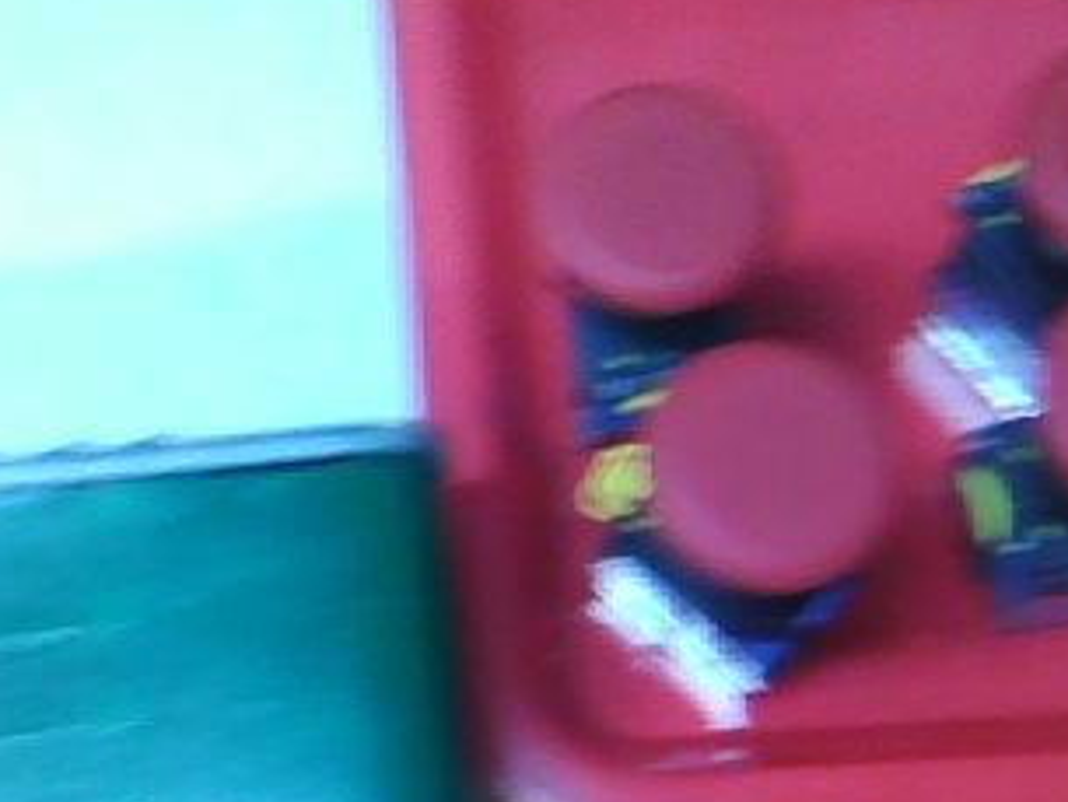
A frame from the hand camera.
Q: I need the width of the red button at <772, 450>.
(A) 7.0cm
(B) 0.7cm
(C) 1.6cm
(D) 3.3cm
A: (D) 3.3cm
